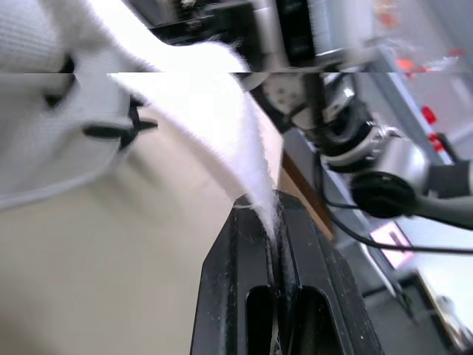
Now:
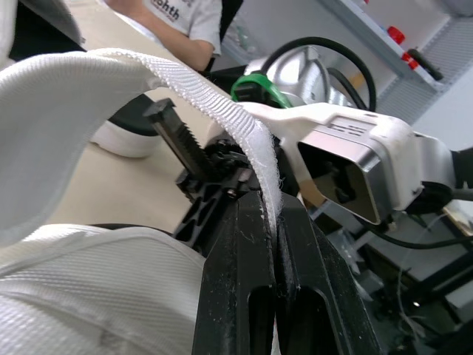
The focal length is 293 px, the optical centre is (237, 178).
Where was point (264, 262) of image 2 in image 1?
on the gripper
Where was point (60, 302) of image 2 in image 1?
out of view
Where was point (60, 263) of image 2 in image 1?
out of view
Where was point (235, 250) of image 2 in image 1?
on the gripper
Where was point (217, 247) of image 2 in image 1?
on the gripper
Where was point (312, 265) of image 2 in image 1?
on the gripper
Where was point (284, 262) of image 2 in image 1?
on the gripper
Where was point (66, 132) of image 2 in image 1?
out of view
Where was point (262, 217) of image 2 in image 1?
on the gripper
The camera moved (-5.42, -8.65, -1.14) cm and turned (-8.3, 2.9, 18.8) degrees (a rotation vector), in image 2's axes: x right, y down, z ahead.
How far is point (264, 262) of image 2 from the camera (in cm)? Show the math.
Match in image 1: it moves with the camera, so can't triangulate
Depth ≈ 6.2 cm
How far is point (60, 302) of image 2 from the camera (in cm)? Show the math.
Match in image 1: out of view, so can't triangulate
Depth ≈ 8.4 cm
